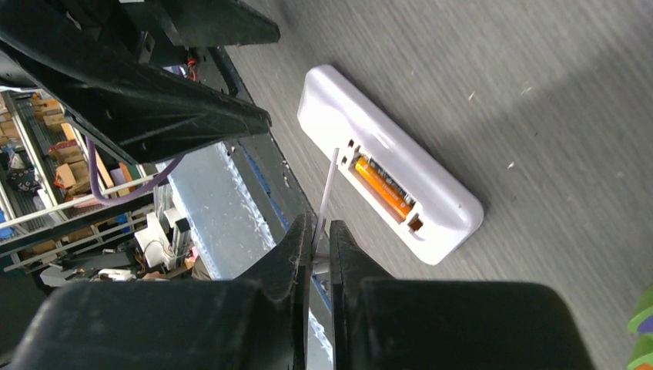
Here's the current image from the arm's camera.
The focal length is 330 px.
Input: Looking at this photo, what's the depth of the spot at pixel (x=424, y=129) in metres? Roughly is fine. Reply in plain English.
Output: The camera is 0.17 meters from the spot at pixel (x=424, y=129).
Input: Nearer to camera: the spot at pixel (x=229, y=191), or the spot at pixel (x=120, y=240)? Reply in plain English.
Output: The spot at pixel (x=229, y=191) is the nearer one.
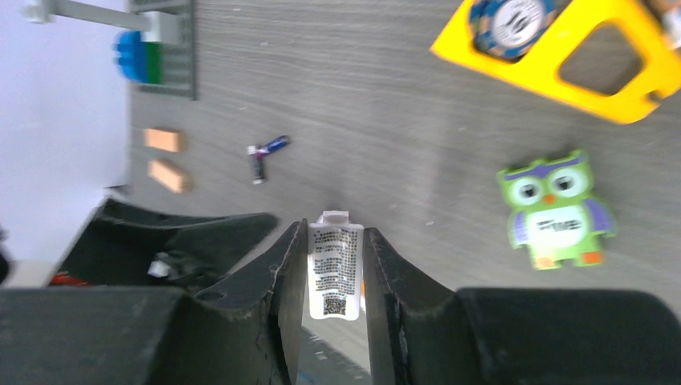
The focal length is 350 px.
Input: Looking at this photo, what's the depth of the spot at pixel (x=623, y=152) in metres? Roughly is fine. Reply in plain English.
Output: The camera is 0.20 meters from the spot at pixel (x=623, y=152).
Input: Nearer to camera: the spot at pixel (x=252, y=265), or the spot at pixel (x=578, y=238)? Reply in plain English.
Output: The spot at pixel (x=252, y=265) is the nearer one.
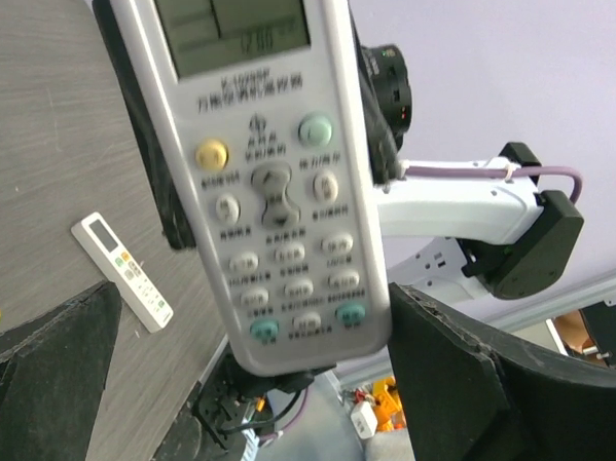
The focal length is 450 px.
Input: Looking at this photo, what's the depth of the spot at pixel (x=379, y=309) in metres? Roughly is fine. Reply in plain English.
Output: The camera is 0.12 meters from the spot at pixel (x=379, y=309).
